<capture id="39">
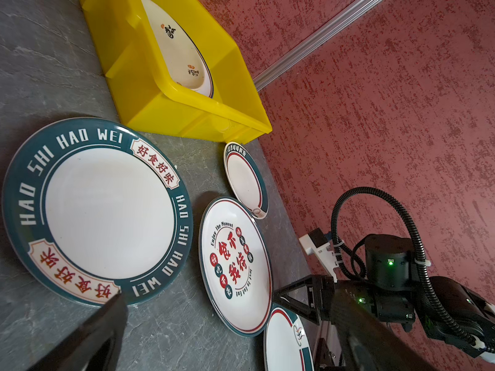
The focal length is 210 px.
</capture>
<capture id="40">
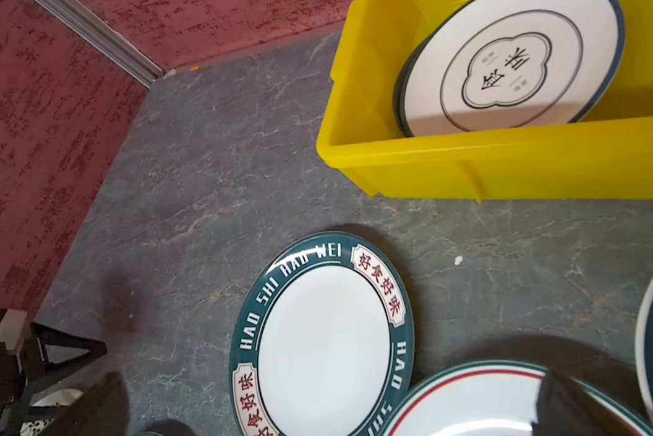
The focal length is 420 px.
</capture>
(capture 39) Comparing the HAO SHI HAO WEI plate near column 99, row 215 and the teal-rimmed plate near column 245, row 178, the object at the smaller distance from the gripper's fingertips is the HAO SHI HAO WEI plate.
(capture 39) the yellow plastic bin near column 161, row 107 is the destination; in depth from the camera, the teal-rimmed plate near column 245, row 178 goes closer
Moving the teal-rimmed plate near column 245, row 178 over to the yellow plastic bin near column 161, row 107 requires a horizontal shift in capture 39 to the left.
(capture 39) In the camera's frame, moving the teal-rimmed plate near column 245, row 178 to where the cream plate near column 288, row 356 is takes 2.7in to the right, 12.1in down and 5.1in back.
